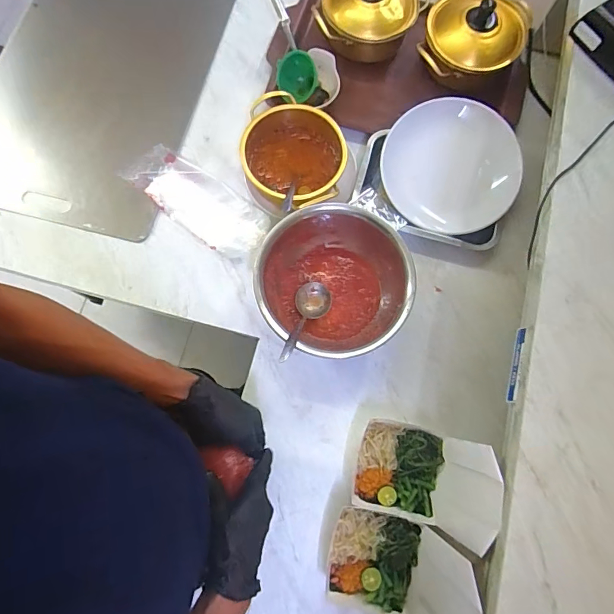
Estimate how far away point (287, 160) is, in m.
0.66
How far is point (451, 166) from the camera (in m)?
0.67
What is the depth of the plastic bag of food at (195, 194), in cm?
71.8
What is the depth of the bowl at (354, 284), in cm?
64.7
